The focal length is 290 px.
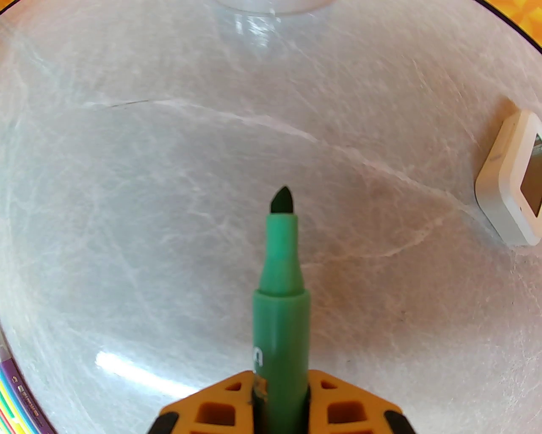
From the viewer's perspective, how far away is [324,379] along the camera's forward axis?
79 millimetres

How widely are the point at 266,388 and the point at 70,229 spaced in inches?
5.37

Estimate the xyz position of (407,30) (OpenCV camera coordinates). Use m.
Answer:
(0.093, -0.140, 0.139)

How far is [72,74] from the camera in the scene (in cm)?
13.4

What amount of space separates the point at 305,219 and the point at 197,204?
0.168 feet

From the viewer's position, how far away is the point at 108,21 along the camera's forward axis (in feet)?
0.449

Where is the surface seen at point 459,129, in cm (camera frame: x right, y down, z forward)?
(11.3, -6.3, 13.5)

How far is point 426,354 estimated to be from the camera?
0.128 metres

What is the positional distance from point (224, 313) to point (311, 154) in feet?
0.281

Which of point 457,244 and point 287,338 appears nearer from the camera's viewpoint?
point 287,338

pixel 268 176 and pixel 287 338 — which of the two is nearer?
pixel 287 338

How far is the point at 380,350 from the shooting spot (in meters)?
0.128

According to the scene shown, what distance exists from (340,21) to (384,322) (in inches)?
7.08

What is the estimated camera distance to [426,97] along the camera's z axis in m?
0.136

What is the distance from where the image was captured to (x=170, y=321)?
127 millimetres

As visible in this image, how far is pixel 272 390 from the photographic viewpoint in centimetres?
6.3
